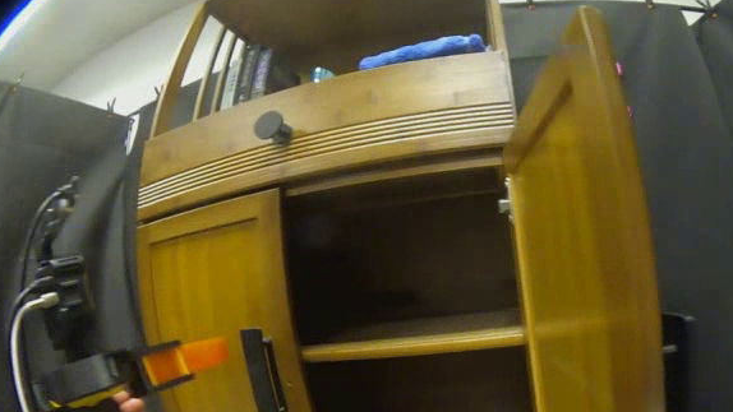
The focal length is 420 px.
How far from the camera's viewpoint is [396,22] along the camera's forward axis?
87.5cm

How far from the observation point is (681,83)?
853mm

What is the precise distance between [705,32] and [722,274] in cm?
90.0

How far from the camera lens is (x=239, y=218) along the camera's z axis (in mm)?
522

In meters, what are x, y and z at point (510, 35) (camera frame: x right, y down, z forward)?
(0.350, -0.575, 1.037)

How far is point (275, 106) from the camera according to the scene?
55.1 cm

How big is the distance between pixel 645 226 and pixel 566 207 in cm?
8.7

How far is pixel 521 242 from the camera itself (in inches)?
15.04

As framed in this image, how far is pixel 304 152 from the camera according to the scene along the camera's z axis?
0.512 m

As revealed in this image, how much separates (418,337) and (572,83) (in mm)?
397

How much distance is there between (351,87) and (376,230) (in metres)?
0.419

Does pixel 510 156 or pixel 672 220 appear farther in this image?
pixel 672 220

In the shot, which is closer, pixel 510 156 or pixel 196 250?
pixel 510 156

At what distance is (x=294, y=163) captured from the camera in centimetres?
51.2

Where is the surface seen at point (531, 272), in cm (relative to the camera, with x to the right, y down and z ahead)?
(15.0, 6.8, 34.6)

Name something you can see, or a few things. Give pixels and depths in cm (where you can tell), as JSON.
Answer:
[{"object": "blue cloth", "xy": [424, 51], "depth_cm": 52.8}, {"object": "shelf", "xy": [413, 336]}]

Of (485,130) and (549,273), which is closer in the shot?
(549,273)

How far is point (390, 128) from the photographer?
48.3 cm
